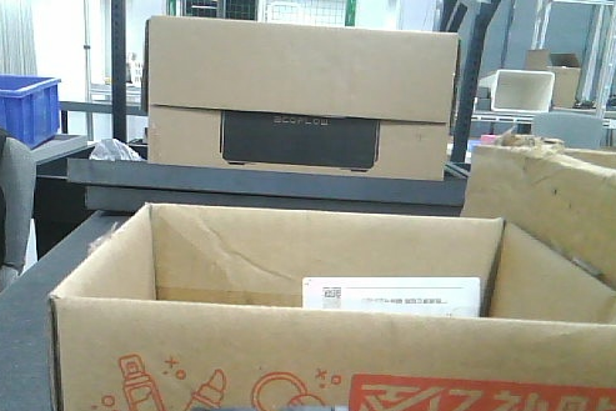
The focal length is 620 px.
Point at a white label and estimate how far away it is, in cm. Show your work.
Location: (390, 296)
Endpoints: (303, 297), (482, 297)
Size in pixels = 482 − 303 = 179 px
Physical size ≈ 10.1 cm
Depth = focal length × physical size ÷ size in pixels = 620 × 10.1 ÷ 179 = 35.0 cm
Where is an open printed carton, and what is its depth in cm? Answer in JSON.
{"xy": [371, 362], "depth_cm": 20.6}
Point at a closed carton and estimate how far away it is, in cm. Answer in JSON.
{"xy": [303, 75], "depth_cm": 91.1}
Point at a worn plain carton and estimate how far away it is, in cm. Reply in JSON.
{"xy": [571, 212], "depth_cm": 28.4}
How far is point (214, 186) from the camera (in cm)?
91.4
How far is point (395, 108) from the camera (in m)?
0.929
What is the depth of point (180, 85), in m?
0.904
